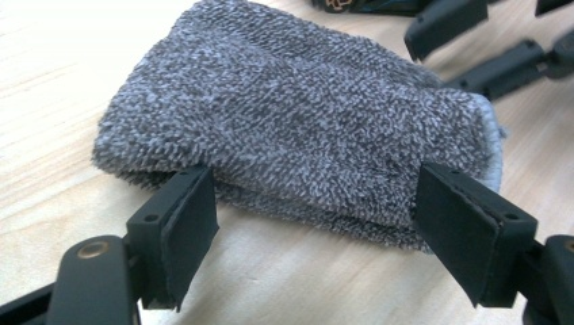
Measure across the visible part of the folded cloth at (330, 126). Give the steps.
Actual size ≈ 13.0 cm
Edge pixels: (128, 77), (501, 168)
Size in pixels = √((501 - 128)² + (168 - 77)²) = 384 px
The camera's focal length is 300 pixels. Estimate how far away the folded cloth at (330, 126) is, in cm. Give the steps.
Distance from the camera = focal length × actual size / size in pixels = 300 × 13.0 / 384 = 10.2 cm
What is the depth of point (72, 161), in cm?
12.1
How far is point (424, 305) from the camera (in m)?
0.114
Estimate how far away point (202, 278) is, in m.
0.108
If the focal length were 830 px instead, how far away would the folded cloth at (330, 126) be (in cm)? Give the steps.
Distance from the camera = focal length × actual size / size in pixels = 830 × 13.0 / 384 = 28.1 cm
